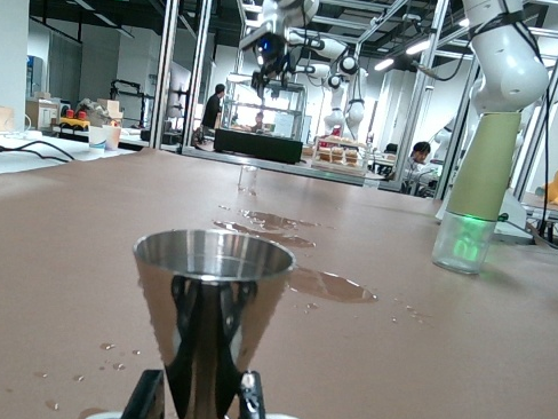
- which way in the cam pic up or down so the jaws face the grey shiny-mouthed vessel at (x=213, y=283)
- Up
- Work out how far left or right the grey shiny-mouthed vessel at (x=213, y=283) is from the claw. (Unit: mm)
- 7 millimeters right
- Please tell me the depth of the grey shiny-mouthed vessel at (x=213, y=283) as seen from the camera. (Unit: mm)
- Approximately 104 millimeters
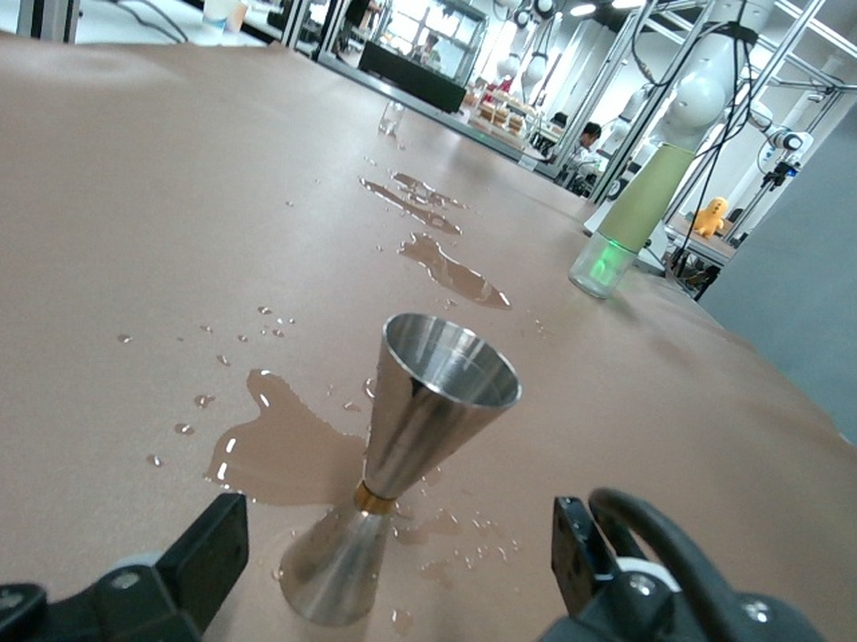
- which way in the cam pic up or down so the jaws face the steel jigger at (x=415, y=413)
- Up
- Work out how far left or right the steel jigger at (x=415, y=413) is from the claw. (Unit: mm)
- 5 millimeters right
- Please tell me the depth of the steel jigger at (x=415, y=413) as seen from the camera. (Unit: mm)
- Approximately 151 millimeters
